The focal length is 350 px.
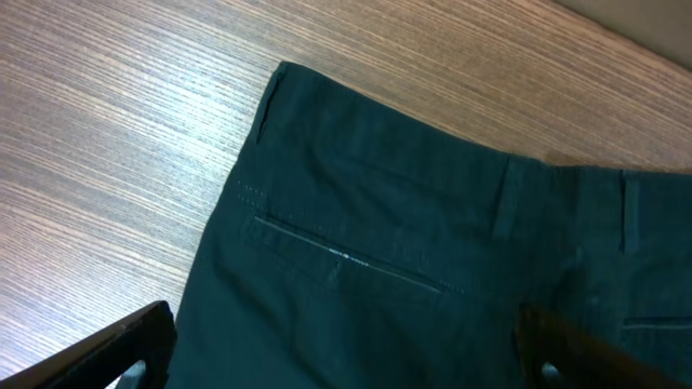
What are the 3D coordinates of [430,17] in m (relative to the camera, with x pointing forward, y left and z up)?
(0.231, -0.055, 0.117)

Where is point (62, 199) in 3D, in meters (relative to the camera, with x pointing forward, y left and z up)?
(0.232, 0.190, -0.003)

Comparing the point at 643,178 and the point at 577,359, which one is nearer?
the point at 577,359

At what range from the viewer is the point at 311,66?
0.231 m

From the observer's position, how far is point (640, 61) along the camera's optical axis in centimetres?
23.0

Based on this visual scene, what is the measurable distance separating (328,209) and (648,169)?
0.706 feet

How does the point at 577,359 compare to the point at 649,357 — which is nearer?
the point at 577,359

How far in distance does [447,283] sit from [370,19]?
0.590 feet

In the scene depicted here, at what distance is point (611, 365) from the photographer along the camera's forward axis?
2.45 inches

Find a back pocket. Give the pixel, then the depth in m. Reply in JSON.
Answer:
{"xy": [357, 269], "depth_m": 0.225}

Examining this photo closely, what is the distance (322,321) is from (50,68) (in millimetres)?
246

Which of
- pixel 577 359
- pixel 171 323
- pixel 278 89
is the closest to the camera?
pixel 577 359

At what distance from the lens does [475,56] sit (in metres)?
0.231

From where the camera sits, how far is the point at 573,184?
0.732 ft

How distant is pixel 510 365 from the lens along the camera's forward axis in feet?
0.741

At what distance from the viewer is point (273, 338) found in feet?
0.729

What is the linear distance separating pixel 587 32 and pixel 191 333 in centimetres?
32.6

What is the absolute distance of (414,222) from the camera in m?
0.226
